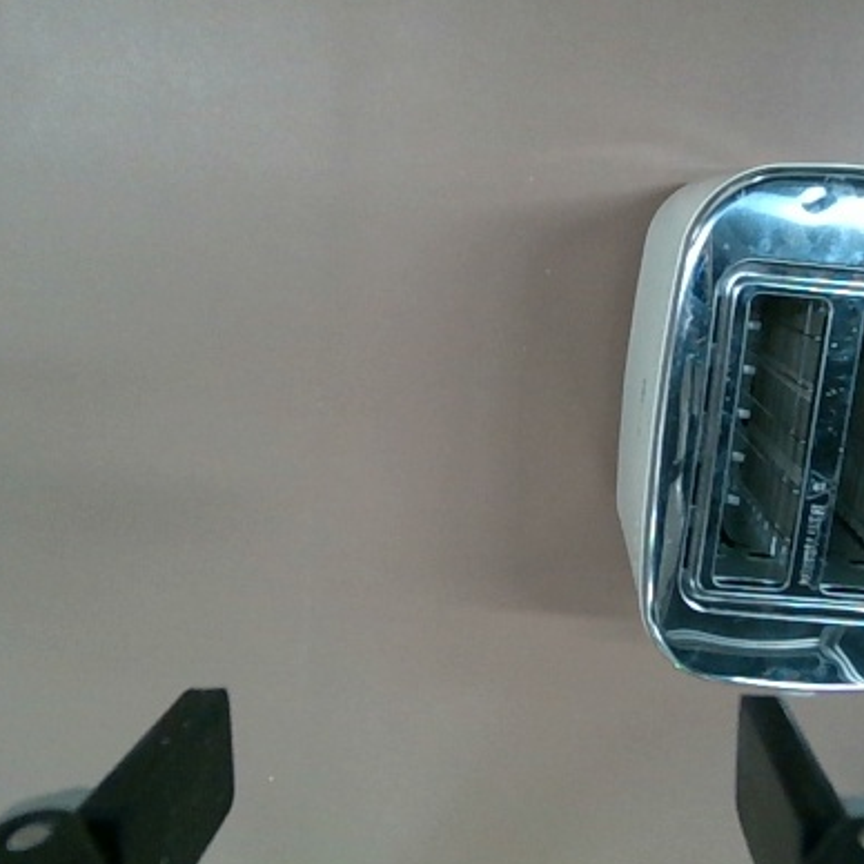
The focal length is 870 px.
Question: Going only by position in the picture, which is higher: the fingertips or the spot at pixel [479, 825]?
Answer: The fingertips.

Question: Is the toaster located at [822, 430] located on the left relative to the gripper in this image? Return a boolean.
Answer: false

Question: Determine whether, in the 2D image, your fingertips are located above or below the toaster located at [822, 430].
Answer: Below.

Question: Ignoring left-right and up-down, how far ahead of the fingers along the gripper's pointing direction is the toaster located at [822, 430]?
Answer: 225 mm.

